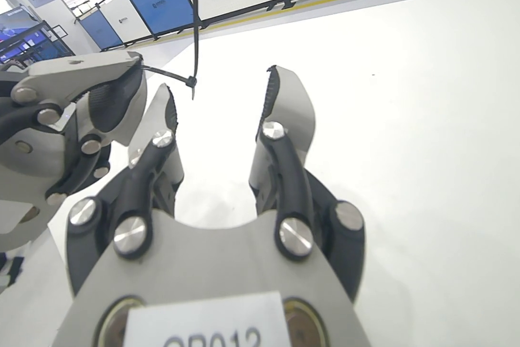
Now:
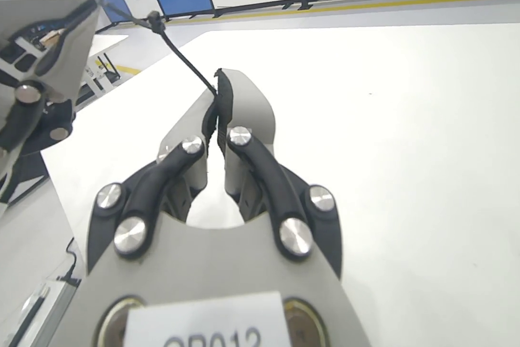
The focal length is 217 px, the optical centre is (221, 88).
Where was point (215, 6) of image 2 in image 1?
[201, 18]
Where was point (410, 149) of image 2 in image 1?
[426, 122]
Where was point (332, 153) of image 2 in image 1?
[343, 140]
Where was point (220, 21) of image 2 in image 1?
[208, 31]
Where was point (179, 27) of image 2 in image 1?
[168, 43]
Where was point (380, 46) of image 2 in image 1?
[371, 24]
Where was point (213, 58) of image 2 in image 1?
[204, 64]
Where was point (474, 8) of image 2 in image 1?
out of view
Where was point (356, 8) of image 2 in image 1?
out of view
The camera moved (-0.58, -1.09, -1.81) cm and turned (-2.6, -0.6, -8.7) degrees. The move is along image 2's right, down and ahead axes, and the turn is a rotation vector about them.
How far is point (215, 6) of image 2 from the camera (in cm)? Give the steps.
Match in image 1: (201, 18)
Lens distortion: small
Without the rotation = (201, 18) rotated by (2.6, 0.6, 8.7) degrees = (215, 5)
Parallax in y = 5 − 6 = -1 px, too small to triangulate
Depth ≈ 314.3 cm
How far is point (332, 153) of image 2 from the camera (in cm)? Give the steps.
Match in image 1: (343, 140)
Lens distortion: small
Without the rotation = (343, 140) rotated by (2.6, 0.6, 8.7) degrees = (336, 148)
Parallax in y = 148 − 153 = -5 px, too small to triangulate
Depth ≈ 24.2 cm
